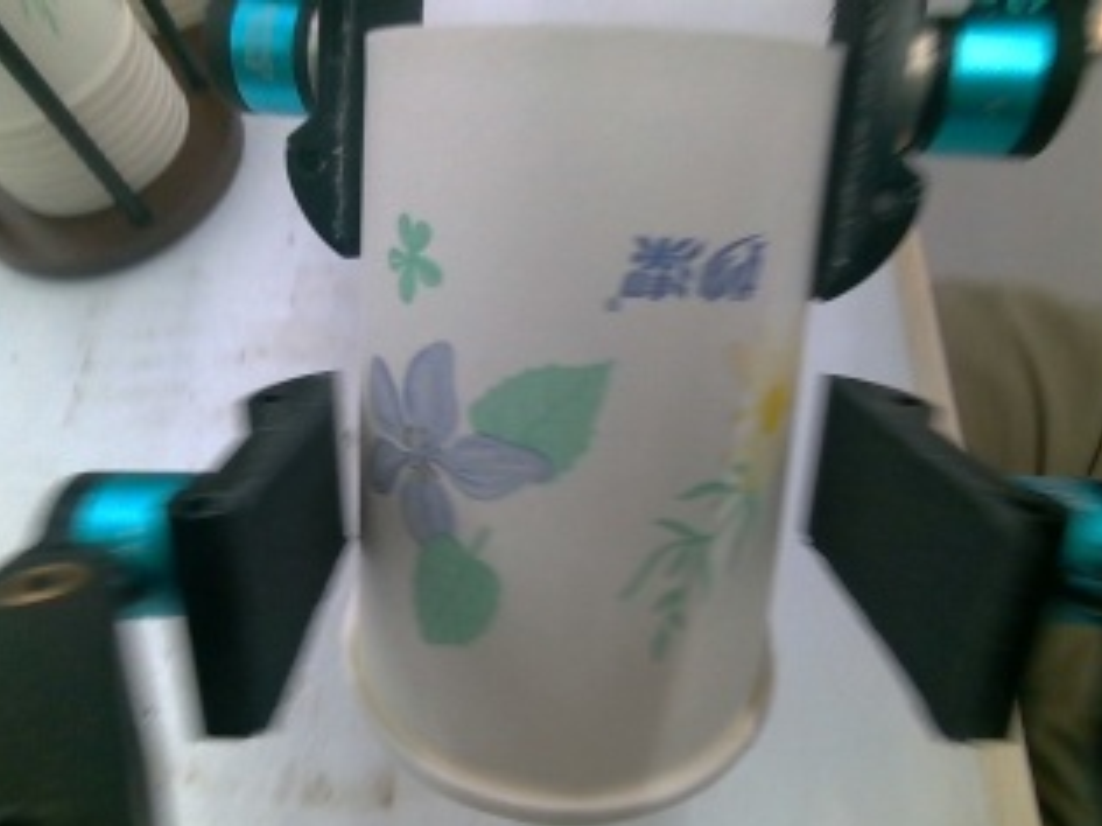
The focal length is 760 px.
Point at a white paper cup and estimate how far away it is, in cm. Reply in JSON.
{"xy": [589, 218], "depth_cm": 7.0}
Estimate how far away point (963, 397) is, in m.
0.291
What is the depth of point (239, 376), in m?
0.246
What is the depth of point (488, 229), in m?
0.073
